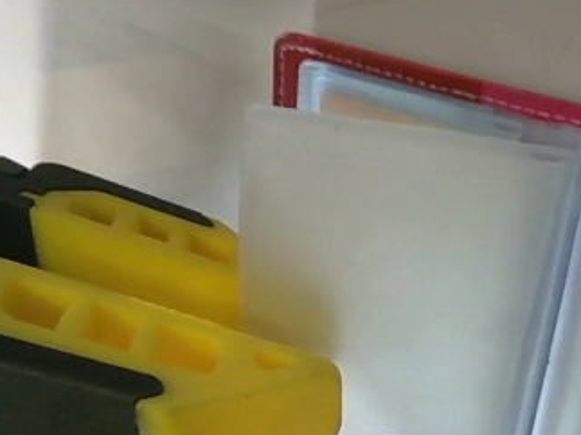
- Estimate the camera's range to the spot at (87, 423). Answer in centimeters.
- 9.5 centimeters.
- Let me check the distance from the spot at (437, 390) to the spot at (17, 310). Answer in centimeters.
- 7.3 centimeters.
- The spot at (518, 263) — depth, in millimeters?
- 115 millimeters.
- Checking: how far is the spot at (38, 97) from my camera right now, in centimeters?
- 32.0 centimeters.
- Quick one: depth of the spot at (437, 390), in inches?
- 5.0 inches.
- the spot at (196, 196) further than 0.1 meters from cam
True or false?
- True.
